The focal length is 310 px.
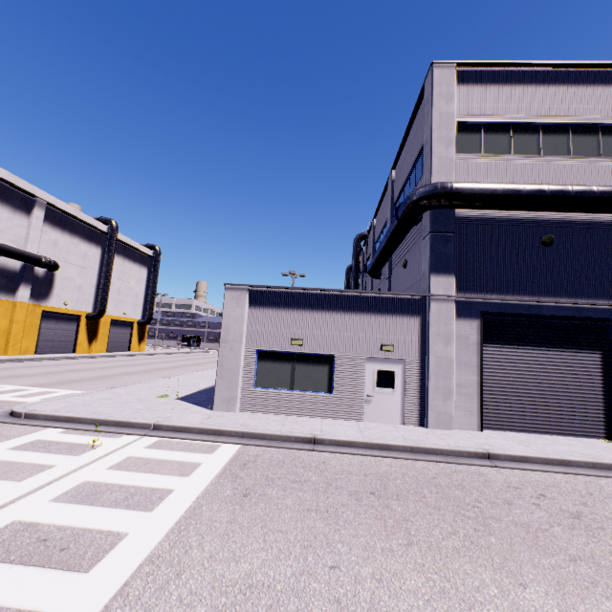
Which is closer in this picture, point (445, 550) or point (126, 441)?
point (445, 550)

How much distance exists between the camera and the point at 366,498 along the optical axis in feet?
20.2

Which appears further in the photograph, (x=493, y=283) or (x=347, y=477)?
(x=493, y=283)

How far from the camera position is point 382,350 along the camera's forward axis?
11664 mm

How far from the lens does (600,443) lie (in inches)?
419

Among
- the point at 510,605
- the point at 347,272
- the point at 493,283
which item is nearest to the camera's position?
the point at 510,605

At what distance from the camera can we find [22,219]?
2841cm

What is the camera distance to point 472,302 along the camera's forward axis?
1180 centimetres

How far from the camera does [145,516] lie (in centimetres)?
505

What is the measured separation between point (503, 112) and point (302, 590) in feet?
55.1

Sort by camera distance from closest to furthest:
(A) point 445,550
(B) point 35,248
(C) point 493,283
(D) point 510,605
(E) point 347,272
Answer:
(D) point 510,605 < (A) point 445,550 < (C) point 493,283 < (B) point 35,248 < (E) point 347,272

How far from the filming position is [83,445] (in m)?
8.03

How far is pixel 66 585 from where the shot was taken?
3594 mm

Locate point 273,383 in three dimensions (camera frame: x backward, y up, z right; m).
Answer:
(-12.00, -3.06, -1.26)

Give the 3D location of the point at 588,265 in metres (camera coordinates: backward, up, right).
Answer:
(-11.72, 1.56, 10.82)

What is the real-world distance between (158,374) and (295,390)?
16.3 meters

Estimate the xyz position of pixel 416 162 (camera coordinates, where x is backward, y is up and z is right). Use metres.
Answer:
(-15.71, 7.39, 5.67)

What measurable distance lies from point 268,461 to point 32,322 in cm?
3413

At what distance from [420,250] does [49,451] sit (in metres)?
14.5

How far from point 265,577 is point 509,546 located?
392 centimetres

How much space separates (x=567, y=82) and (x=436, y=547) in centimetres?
1767

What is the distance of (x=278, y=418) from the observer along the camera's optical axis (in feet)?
36.7

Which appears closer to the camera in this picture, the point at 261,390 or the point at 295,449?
the point at 295,449
